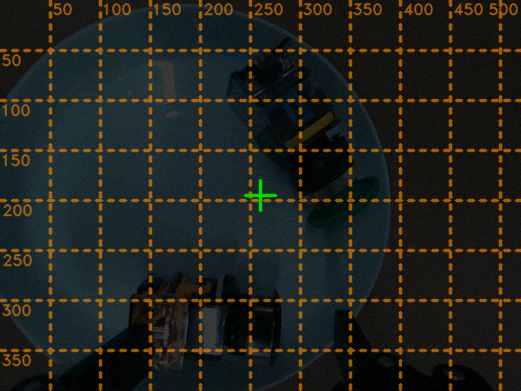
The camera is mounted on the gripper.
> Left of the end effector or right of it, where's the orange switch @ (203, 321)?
left
